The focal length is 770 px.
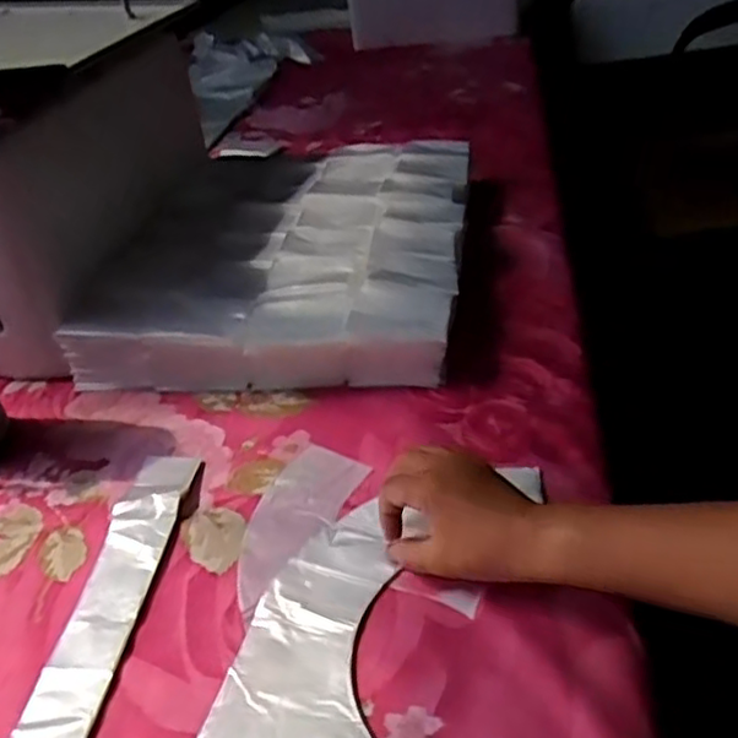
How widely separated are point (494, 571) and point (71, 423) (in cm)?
40.9

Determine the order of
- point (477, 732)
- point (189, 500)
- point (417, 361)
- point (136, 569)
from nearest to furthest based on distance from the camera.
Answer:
point (477, 732) → point (136, 569) → point (189, 500) → point (417, 361)

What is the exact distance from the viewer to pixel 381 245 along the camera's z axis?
2.397ft

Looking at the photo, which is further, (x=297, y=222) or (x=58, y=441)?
(x=297, y=222)

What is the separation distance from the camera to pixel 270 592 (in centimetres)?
49.6

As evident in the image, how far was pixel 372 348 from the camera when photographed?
0.636 meters

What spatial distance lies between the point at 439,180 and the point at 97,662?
59.4 centimetres

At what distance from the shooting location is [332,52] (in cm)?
151.2

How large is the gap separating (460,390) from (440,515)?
209 millimetres

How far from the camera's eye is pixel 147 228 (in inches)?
29.91

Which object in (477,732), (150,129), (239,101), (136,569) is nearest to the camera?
(477,732)

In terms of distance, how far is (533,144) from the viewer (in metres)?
1.091

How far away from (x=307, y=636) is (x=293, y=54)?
1.299 meters

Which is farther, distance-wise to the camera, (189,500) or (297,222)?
(297,222)

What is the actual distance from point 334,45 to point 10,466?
3.831 ft

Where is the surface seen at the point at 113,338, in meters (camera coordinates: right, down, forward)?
(-0.222, -0.026, 0.667)

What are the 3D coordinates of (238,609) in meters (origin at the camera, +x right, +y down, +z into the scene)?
(-0.085, 0.156, 0.497)

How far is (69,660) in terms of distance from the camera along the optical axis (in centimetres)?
47.5

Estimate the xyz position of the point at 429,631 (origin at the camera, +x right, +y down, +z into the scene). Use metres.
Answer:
(0.037, 0.161, 0.469)

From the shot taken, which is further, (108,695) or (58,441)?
(58,441)

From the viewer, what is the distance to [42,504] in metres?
0.597

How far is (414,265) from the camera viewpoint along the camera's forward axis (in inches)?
27.73

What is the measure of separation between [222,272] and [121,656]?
37.0cm
